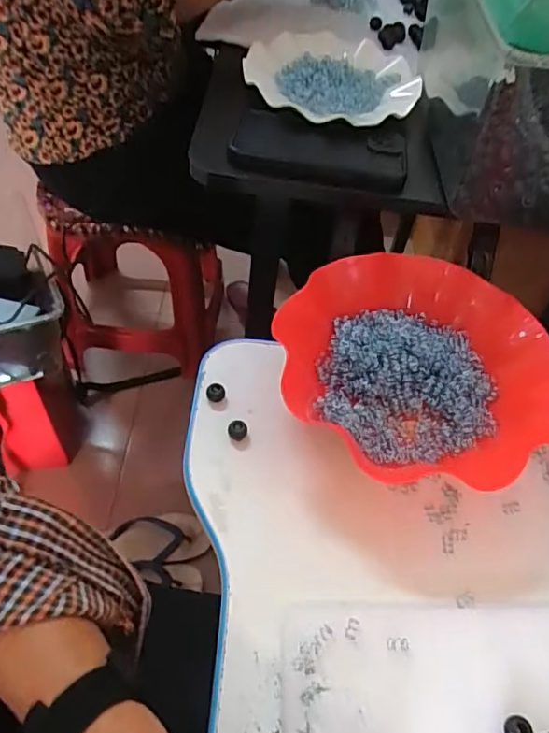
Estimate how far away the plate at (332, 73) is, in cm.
58.5
